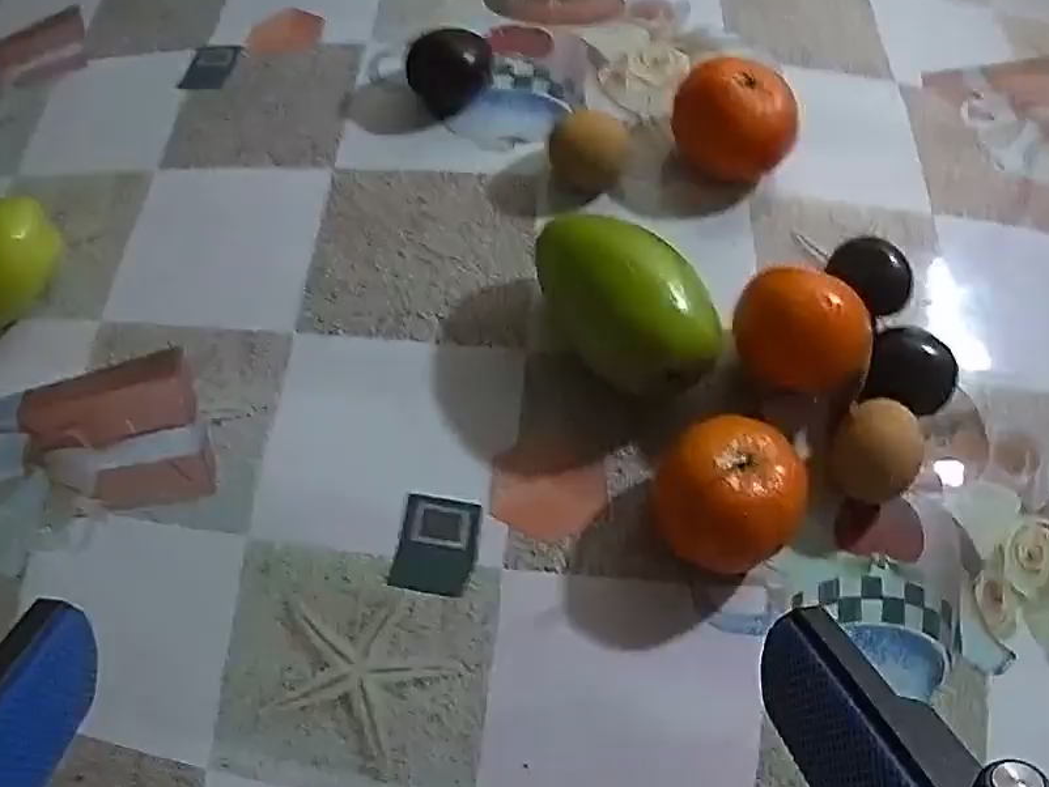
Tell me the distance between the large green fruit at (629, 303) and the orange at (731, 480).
5.2 centimetres
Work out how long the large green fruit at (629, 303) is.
5.9 centimetres
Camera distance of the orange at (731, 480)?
17.7 centimetres
